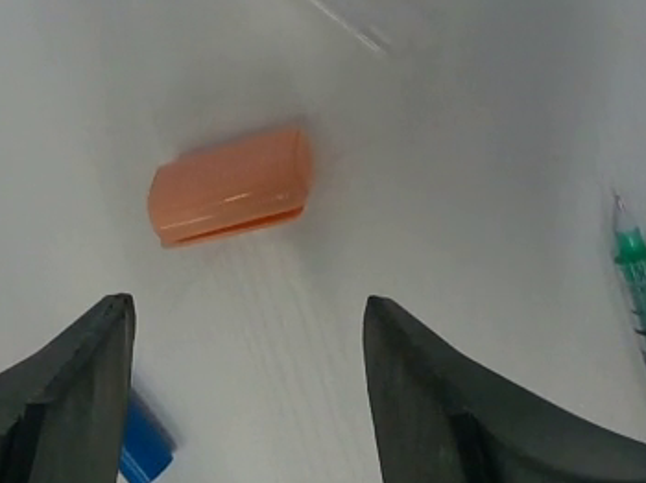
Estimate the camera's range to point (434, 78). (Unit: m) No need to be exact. 0.17 m
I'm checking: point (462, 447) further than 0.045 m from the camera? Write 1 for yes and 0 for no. 1
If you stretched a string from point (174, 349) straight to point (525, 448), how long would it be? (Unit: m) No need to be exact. 0.15 m
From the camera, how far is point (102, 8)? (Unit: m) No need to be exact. 0.19 m
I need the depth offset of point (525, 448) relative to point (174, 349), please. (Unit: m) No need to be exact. -0.13 m
